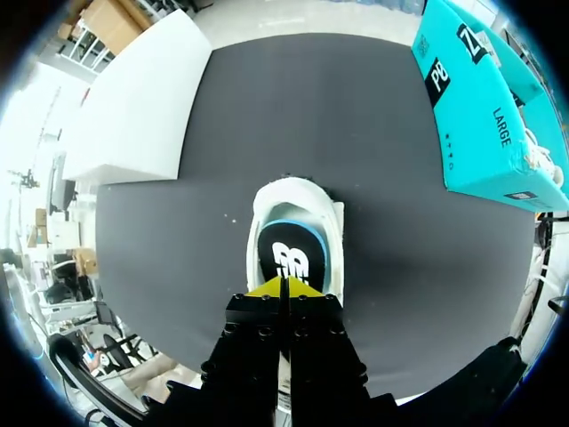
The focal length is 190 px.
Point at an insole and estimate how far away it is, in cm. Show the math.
Pixel: (291, 248)
Endpoints: (258, 246), (326, 259)
Apparent size = sqrt((326 - 258)^2 + (259 - 246)^2) = 69 px
Physical size: about 5.3 cm
Distance = focal length * physical size / apparent size = 190 * 5.3 / 69 = 14.6 cm
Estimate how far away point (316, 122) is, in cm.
22.9
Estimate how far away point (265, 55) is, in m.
0.252
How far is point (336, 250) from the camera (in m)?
0.134
